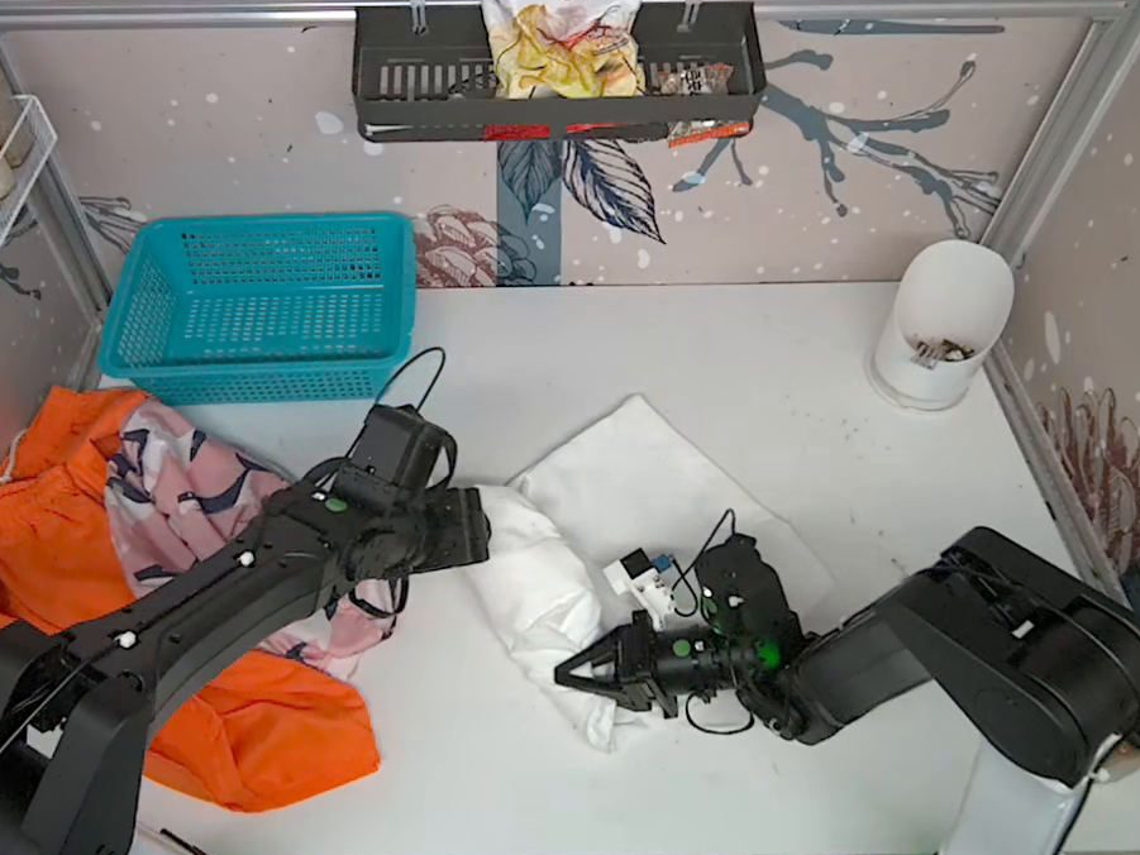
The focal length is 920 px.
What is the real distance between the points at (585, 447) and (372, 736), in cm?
38.5
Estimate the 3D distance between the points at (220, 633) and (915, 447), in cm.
81.3
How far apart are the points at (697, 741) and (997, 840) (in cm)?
30.0
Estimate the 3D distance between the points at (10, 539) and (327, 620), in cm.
35.6
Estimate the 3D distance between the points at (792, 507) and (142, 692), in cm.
74.2
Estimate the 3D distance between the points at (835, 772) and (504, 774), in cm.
30.6
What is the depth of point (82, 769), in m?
0.43
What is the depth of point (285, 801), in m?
0.83
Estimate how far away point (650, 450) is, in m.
1.07
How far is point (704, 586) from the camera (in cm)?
77.3
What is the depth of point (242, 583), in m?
0.55
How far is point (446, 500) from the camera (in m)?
0.80
